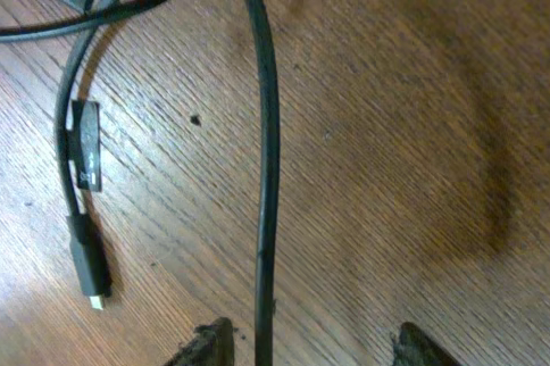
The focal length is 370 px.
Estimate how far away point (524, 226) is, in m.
0.099
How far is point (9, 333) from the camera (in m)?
0.189
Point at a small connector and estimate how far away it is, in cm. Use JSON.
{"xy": [88, 251], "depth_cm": 15.1}
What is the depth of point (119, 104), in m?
0.138
